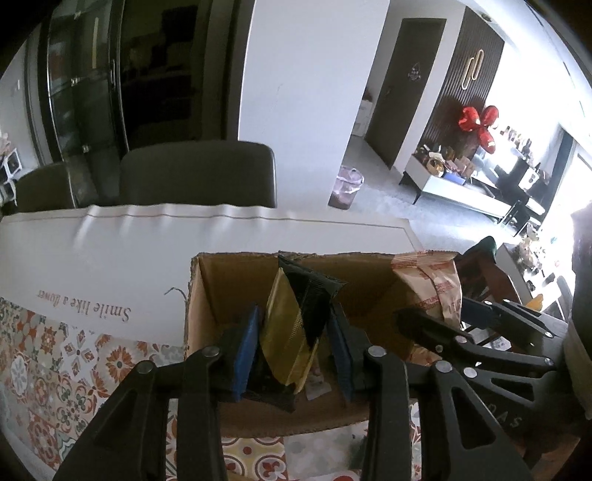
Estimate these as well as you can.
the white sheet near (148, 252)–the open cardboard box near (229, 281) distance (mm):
239
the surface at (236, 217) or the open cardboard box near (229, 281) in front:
open cardboard box near (229, 281)
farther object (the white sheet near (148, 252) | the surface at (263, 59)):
surface at (263, 59)
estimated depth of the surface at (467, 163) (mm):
1757
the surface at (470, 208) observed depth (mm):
2116
